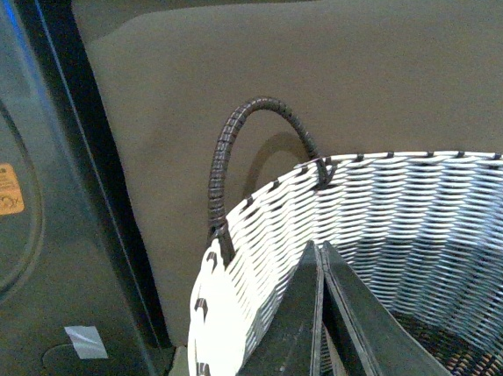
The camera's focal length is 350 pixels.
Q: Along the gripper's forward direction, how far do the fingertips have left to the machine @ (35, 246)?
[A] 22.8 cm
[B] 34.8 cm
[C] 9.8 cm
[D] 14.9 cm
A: [A]
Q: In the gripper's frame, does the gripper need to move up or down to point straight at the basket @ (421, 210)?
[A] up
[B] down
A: [B]
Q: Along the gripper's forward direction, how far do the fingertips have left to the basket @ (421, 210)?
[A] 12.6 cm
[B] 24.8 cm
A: [B]
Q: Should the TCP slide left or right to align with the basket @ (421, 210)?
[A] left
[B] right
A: [B]
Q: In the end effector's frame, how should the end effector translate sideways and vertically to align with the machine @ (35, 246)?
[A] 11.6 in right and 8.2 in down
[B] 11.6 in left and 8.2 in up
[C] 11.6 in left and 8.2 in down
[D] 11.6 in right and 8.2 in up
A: [C]
